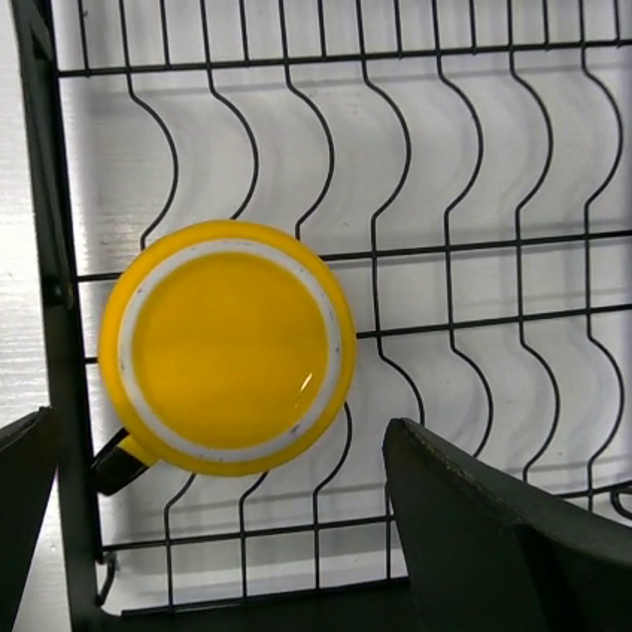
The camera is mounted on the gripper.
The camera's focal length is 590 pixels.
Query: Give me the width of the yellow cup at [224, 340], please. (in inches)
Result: The width across the yellow cup at [224, 340] works out to 3.2 inches.
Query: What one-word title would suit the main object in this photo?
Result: Cup
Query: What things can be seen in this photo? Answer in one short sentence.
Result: An upside-down yellow cup sits in a black wire rack on a white surface, with dark gripper fingers at the edges.
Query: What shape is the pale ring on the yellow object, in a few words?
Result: A circle
